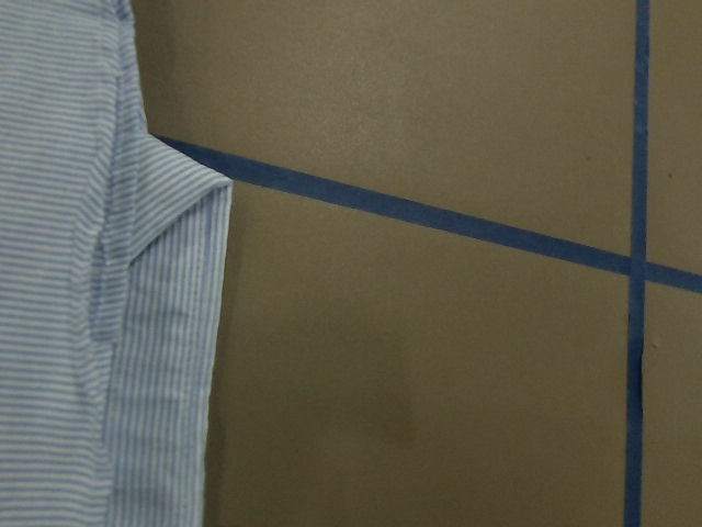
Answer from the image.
range to the point at (x=409, y=223):
22 centimeters
dist the point at (x=235, y=243) to the point at (x=409, y=223):
7 centimeters
line length the point at (x=177, y=410) to the point at (x=354, y=392):
7 centimeters
the point at (x=177, y=410) depth value:
17 centimeters
the point at (x=155, y=405) distance from lens:
17 centimeters
shallower of the point at (x=25, y=317) and the point at (x=235, y=243):
The point at (x=25, y=317)
estimated depth of the point at (x=354, y=392):
20 centimeters
the point at (x=149, y=230) distance to camera:
18 centimeters
